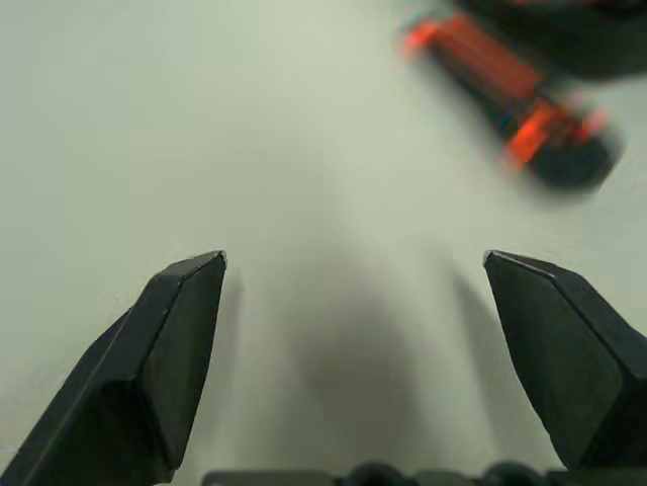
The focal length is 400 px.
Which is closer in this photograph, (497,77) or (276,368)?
(276,368)

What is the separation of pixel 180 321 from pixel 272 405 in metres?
0.04

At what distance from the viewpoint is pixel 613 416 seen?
0.06m

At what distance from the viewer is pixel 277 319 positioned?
0.365 feet

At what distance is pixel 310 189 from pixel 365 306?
0.154 feet

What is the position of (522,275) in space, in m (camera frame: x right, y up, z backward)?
(0.043, -0.007, -0.086)

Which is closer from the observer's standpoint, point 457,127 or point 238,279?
point 238,279

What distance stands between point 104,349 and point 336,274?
7.0cm

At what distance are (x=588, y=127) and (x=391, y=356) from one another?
0.11 meters

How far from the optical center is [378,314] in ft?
0.37

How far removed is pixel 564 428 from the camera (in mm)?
71

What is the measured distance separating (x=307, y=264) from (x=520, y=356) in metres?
0.06

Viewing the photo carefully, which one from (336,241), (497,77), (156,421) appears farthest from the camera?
(497,77)

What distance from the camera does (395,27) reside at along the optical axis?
0.21 meters

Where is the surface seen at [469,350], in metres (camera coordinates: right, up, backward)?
(0.039, -0.029, -0.105)

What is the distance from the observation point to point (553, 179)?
0.461 ft

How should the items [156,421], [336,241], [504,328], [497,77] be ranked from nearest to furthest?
[156,421], [504,328], [336,241], [497,77]

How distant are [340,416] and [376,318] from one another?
2.8cm

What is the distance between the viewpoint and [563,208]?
0.430ft

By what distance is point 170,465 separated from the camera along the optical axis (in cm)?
6.9

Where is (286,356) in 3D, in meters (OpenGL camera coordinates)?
(-0.009, -0.030, -0.105)

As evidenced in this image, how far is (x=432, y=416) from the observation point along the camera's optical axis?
9.9 centimetres
